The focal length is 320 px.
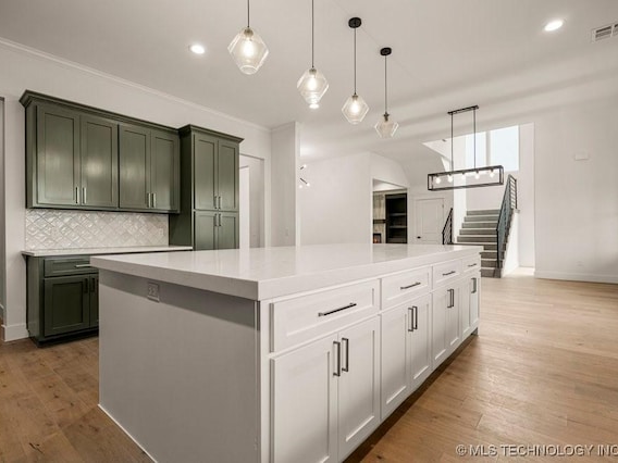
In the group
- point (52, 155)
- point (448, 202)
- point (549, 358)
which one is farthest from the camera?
point (448, 202)

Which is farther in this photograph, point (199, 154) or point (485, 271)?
point (485, 271)

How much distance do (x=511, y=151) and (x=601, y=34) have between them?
23.9ft

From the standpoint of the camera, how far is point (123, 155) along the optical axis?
3.62 m

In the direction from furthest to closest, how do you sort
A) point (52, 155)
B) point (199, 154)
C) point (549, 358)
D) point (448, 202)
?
point (448, 202)
point (199, 154)
point (52, 155)
point (549, 358)

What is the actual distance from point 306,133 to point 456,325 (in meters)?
4.63

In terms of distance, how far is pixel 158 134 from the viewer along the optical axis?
3.97 m

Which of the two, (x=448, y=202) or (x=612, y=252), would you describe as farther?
(x=448, y=202)

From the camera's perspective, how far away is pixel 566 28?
118 inches

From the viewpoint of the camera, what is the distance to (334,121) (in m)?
5.51

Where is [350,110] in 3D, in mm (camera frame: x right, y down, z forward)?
(359, -1043, 2797)

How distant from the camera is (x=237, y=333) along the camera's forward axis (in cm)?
102

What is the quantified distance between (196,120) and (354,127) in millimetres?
2735

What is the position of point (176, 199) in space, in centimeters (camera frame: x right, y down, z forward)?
(-170, -41, 415)

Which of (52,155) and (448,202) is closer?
(52,155)

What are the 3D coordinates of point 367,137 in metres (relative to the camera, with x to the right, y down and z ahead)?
(1.15, -1.87, 6.45)

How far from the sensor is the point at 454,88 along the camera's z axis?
4283 millimetres

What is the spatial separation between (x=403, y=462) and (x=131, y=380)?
51.9 inches

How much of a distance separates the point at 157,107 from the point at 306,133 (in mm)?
2773

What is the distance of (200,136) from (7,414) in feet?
10.7

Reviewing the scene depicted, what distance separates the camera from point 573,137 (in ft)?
21.6

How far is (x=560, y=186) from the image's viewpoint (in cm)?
672

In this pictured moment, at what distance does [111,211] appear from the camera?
370 cm
